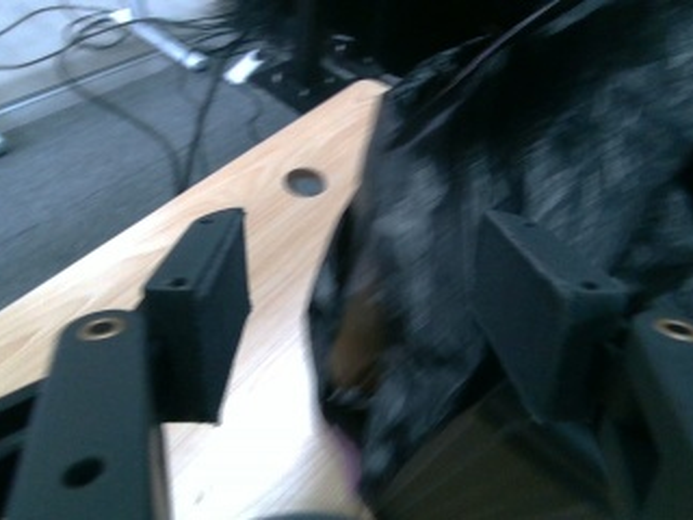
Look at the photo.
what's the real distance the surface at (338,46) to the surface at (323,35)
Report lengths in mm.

Best guess: 76 mm.

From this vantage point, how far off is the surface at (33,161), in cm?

That's 136.1 cm.

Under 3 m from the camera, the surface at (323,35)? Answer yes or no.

Yes

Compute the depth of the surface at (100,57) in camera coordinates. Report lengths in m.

Approximately 1.735 m.

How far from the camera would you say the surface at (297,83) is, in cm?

177.1 cm or so.

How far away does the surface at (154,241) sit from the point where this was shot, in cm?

That's 47.0 cm.

